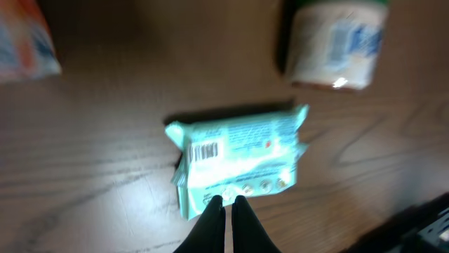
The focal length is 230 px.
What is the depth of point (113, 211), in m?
0.178
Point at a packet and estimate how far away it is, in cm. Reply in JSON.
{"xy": [243, 151], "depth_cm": 19.1}
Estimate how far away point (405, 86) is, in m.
0.312
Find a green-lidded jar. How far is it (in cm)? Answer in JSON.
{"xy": [337, 30], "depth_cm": 15.7}
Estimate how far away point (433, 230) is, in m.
0.394
